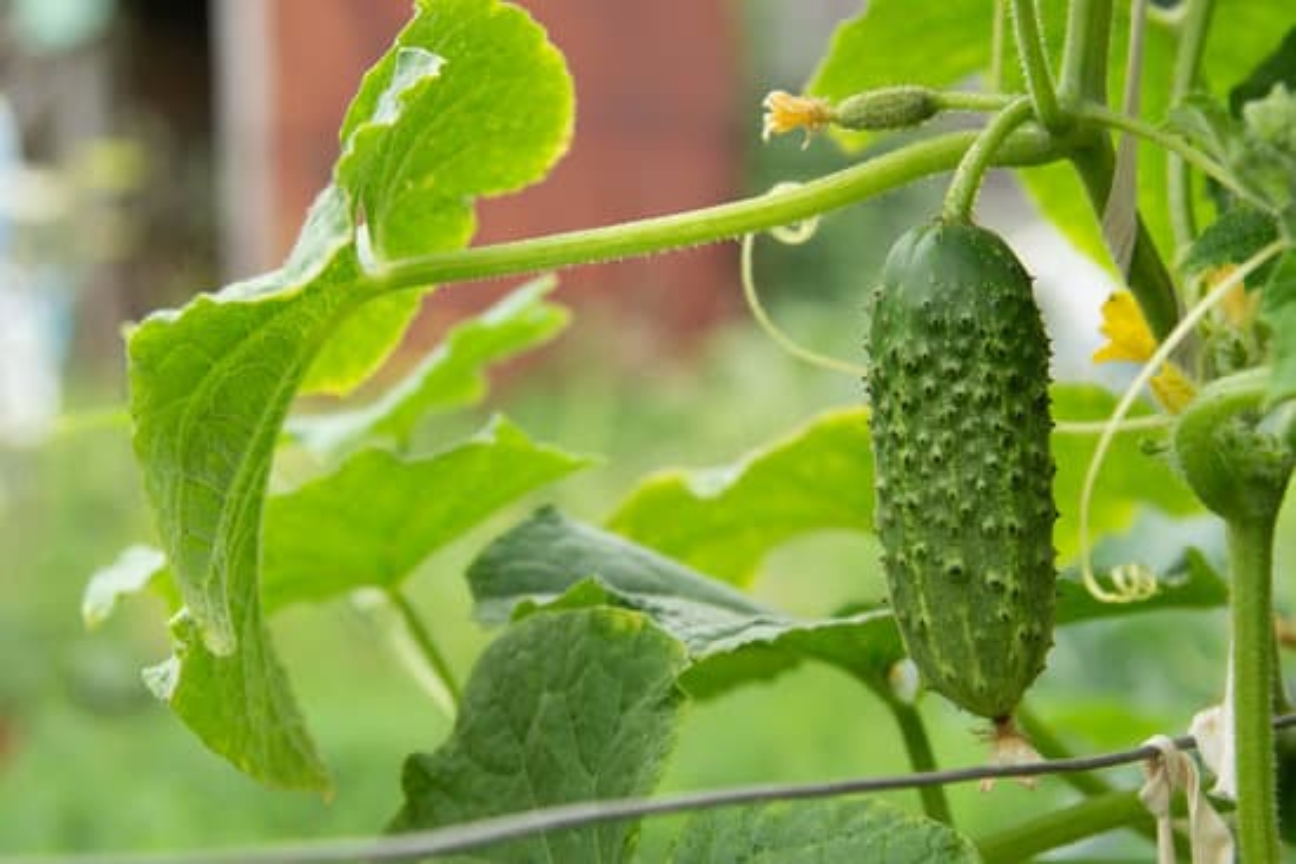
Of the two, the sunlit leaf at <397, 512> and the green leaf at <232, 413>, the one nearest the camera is the green leaf.
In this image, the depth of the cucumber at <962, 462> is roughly 23.6 inches.
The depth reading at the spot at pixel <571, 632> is 25.7 inches.
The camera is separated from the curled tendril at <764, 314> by 28.2 inches.
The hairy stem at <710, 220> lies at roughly 24.5 inches from the camera.
